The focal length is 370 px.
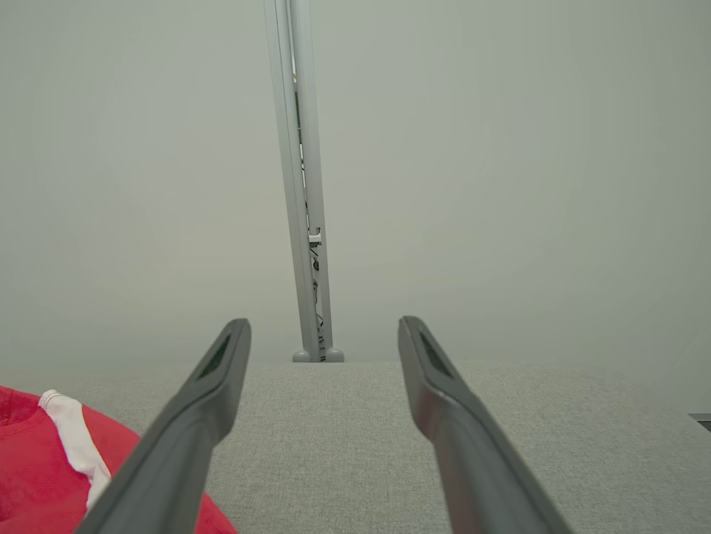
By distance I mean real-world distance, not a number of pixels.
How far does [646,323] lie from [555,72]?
50.6cm

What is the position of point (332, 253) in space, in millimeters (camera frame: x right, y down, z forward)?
(-46, -27, 724)

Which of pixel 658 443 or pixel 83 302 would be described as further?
pixel 83 302

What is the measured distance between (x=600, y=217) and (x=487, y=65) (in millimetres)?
337

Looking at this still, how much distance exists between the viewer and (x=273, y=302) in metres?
0.741

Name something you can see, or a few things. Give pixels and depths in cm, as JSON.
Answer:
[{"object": "garment", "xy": [17, 475], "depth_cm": 25.5}]

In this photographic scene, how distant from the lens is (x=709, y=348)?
76.0 cm

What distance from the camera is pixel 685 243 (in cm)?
70.2

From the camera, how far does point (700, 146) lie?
654 mm

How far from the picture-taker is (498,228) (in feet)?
2.305

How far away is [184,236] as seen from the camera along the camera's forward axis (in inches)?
27.52

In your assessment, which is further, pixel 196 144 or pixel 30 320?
pixel 30 320

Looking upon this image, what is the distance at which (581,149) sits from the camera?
0.661 meters

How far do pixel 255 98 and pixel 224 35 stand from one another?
0.115 metres

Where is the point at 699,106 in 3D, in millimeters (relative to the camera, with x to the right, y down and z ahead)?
(574, -268, 637)

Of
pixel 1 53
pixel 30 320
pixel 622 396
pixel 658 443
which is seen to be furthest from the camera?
pixel 30 320

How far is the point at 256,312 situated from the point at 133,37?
55.7 centimetres

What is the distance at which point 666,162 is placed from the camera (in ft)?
2.176
